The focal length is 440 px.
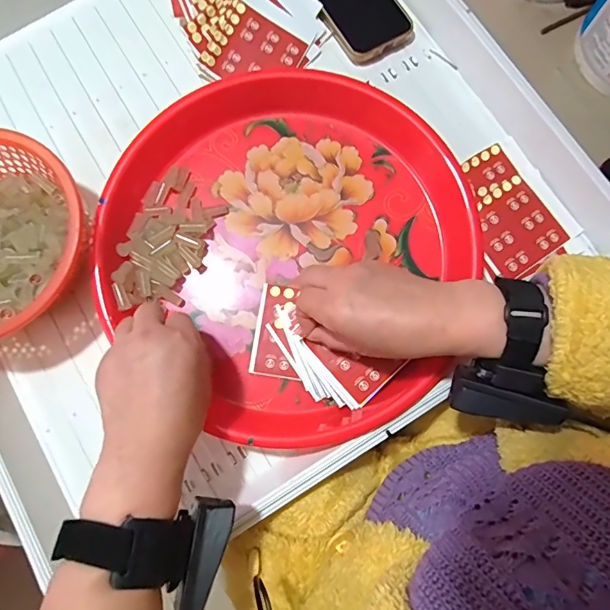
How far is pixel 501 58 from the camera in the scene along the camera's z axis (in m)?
0.411

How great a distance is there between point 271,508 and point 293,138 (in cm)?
33.6

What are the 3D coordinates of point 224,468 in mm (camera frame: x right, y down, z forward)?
(-71, 143, 386)

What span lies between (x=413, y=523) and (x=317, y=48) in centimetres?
44.4

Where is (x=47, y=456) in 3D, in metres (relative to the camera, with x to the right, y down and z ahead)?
(-0.228, 0.134, 0.390)

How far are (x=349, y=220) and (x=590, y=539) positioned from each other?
0.299 metres

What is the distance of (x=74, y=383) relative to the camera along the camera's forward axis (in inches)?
15.77

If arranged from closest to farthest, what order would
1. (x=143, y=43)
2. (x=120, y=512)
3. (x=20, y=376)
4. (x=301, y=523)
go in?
1. (x=120, y=512)
2. (x=301, y=523)
3. (x=20, y=376)
4. (x=143, y=43)

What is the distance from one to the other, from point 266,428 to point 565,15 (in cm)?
122.3

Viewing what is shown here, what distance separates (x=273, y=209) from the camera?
417mm

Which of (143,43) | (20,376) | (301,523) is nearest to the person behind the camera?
(301,523)

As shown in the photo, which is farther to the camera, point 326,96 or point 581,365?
point 326,96

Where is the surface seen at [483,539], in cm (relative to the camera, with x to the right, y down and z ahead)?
(8.8, 11.5, 21.7)

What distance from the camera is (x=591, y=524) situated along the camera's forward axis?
19.8 centimetres

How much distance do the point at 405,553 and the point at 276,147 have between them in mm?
358

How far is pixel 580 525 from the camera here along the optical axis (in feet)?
0.657

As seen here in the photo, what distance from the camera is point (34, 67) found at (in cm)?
46.0

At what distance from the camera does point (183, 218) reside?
0.408m

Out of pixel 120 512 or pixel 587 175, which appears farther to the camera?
pixel 587 175

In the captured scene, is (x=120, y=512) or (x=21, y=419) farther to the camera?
(x=21, y=419)

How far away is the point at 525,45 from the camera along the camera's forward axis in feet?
3.561

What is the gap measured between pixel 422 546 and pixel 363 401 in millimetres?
120

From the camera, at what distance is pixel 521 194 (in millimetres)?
420
